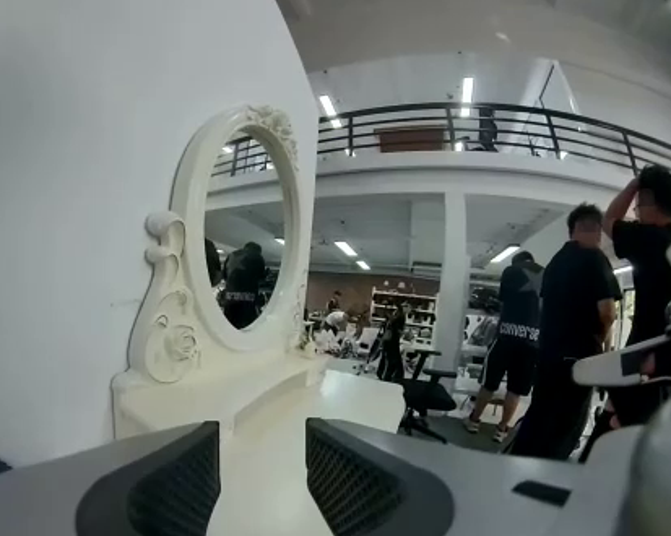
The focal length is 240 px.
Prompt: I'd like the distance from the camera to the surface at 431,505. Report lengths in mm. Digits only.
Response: 47

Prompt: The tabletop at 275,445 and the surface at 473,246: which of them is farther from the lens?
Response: surface at 473,246

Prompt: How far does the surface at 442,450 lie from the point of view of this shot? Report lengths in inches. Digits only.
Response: 2.9

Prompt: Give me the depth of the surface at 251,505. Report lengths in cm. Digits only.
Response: 23.0

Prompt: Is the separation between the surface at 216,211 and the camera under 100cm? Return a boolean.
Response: true

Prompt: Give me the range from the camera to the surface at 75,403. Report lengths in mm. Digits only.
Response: 190

